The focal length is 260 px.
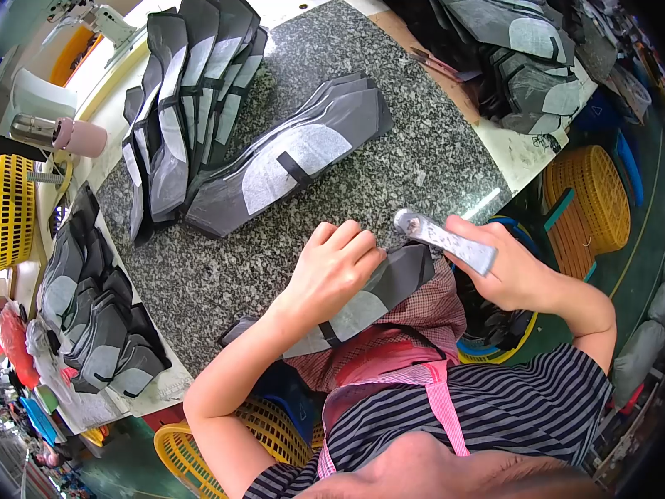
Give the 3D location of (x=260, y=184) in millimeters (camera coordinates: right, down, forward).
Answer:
(-85, -77, 288)

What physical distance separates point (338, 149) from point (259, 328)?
23.2 centimetres

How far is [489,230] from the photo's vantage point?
208 millimetres

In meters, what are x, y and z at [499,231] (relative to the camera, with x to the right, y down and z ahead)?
(0.160, -0.016, 0.205)

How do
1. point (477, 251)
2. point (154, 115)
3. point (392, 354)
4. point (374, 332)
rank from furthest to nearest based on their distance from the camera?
point (374, 332) > point (392, 354) > point (154, 115) > point (477, 251)

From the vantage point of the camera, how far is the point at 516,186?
0.326m

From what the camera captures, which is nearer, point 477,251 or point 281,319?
point 477,251

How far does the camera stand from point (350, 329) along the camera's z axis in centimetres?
31.4

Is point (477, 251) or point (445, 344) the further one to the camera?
point (445, 344)

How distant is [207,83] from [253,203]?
0.167 m

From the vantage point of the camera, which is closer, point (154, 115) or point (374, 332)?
point (154, 115)

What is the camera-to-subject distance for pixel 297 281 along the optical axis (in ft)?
0.912

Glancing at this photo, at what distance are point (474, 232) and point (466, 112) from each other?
23.3cm

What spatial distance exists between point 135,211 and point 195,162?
142 millimetres

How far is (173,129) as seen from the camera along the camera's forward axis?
24.3 cm

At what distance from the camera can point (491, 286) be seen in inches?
7.83

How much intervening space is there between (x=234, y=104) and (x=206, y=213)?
0.161m

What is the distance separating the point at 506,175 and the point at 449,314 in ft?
0.992

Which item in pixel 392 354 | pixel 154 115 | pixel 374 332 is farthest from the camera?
pixel 374 332

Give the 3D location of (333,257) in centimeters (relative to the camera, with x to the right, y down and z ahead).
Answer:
(0.1, 0.8, 26.0)

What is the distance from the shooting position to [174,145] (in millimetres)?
268

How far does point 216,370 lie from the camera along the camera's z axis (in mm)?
264

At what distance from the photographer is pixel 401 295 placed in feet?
1.060
